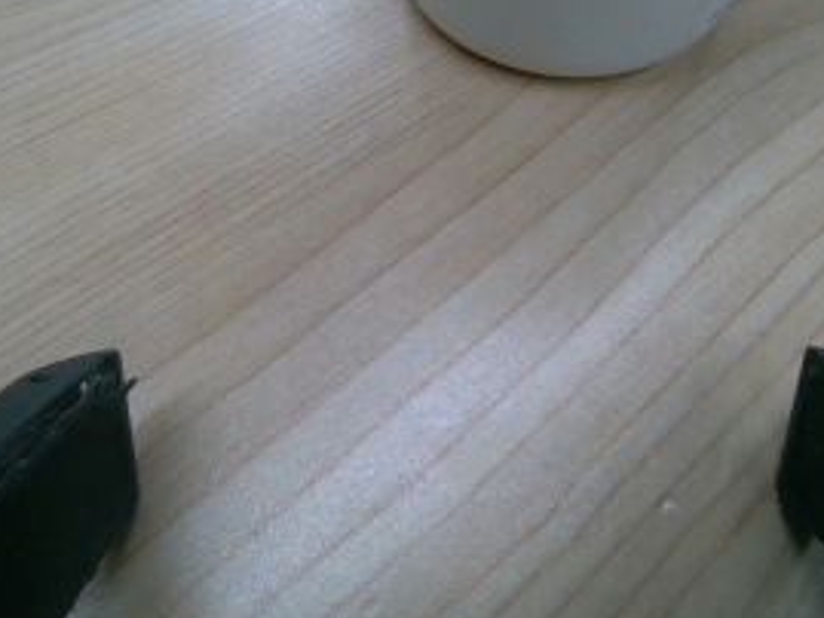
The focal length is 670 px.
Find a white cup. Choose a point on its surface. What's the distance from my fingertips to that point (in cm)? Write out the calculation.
Where the fingertips would meet: at (443, 381), depth ~ 11.4 cm
White cup: at (555, 22), depth ~ 12.8 cm
Ahead = object depth - fingertip depth = 12.8 - 11.4 = 1.4 cm
Right of the fingertips ~ 2.3 cm
Down from the fingertips ~ -6.8 cm
Distance = sqrt(ahead**2 + right**2 + down**2) = sqrt(1.4**2 + 2.3**2 + (-6.8)**2) = 7.3 cm
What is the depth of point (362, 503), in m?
0.102
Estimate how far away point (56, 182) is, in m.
0.126
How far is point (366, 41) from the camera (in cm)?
14.5
